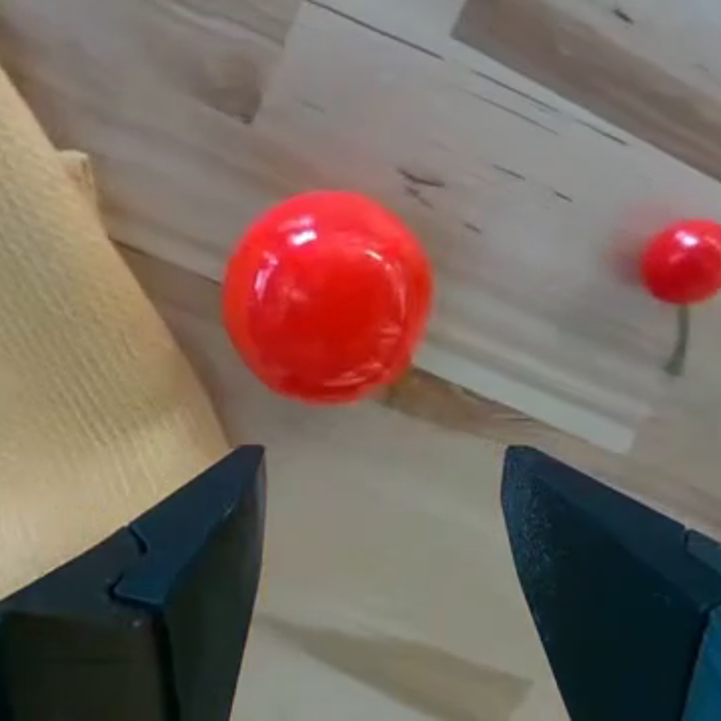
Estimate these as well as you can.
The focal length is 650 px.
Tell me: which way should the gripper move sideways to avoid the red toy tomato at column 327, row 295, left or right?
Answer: right
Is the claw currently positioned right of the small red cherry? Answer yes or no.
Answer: no
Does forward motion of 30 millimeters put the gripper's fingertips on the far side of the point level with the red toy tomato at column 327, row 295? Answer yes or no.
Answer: no
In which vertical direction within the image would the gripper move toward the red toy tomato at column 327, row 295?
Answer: up
